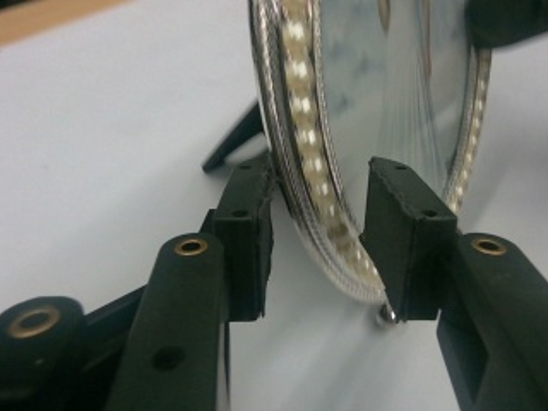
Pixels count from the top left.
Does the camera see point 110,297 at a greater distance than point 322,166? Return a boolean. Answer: true
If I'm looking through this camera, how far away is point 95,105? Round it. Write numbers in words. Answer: twenty-four centimetres
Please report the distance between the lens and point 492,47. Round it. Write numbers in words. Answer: fourteen centimetres
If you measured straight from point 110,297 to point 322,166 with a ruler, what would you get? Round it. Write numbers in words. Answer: twelve centimetres
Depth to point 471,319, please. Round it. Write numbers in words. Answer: six centimetres
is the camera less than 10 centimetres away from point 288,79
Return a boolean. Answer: true
